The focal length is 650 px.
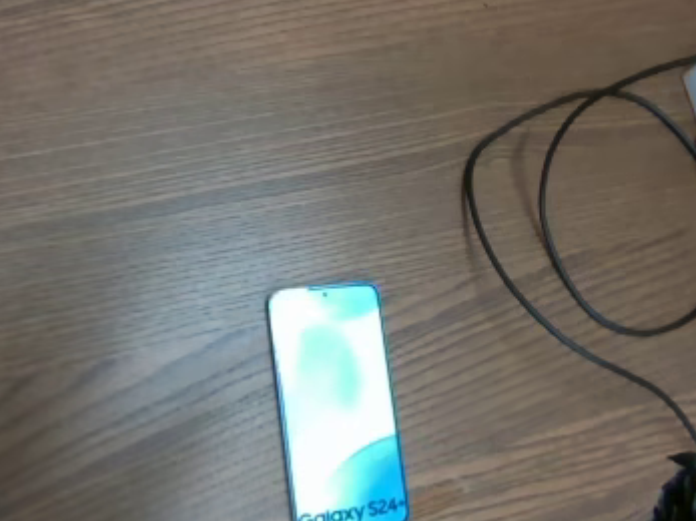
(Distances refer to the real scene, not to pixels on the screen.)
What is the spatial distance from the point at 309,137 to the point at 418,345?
6.39 inches

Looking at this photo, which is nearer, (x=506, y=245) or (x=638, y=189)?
(x=506, y=245)

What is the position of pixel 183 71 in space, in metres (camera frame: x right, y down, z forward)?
(-0.111, -0.127, 0.436)

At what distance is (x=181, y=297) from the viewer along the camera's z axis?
0.41m

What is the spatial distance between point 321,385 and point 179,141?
185 mm

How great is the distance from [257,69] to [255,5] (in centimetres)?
4.9

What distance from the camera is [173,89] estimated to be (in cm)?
43.1

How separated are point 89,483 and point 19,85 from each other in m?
0.25

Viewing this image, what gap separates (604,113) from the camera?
21.27 inches

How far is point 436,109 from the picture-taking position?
491mm

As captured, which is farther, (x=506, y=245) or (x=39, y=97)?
(x=506, y=245)

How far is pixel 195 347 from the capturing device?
1.323 ft

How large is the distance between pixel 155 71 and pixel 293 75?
0.10 meters

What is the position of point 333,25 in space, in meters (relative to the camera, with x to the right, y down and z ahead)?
(-0.011, -0.171, 0.478)

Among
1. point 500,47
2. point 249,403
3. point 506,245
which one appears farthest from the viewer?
point 500,47

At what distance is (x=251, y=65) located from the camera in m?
0.45

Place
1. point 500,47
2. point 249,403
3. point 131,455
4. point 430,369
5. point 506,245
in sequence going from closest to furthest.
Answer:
point 131,455, point 249,403, point 430,369, point 506,245, point 500,47

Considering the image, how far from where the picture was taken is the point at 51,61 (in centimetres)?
40.9

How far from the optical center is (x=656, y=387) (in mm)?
506

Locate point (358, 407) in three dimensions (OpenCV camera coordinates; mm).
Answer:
(6, 95, 421)

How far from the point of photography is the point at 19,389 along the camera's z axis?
36.6cm

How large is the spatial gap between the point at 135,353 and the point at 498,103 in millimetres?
324

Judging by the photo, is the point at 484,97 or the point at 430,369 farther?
the point at 484,97
